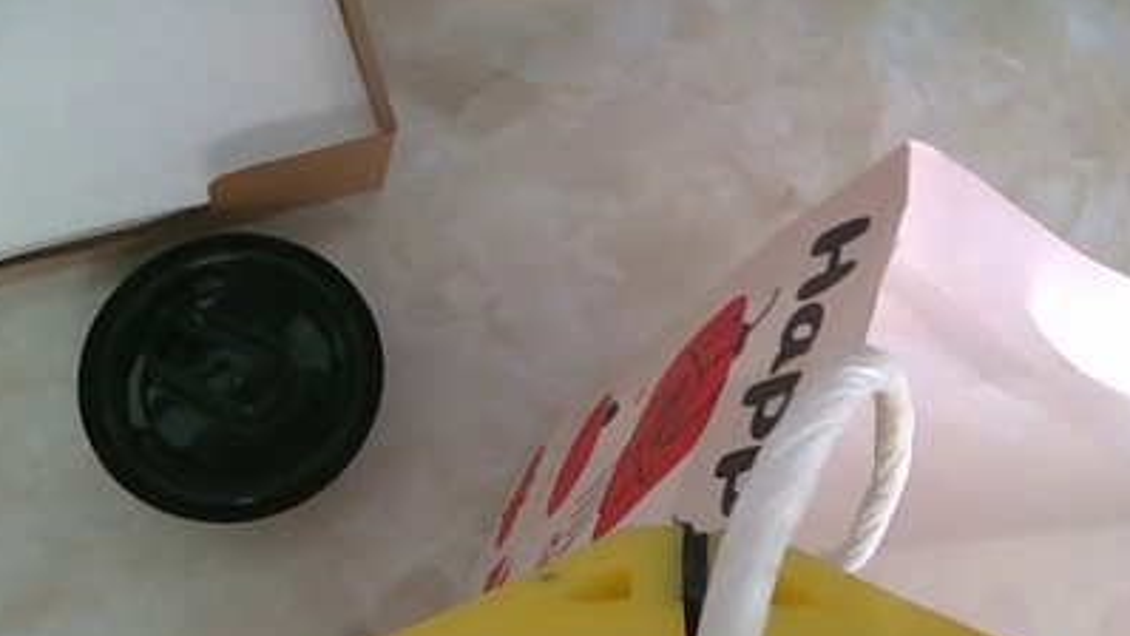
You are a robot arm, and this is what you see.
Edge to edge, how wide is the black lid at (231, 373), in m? 0.089 m
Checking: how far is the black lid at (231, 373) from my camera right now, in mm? 363 mm
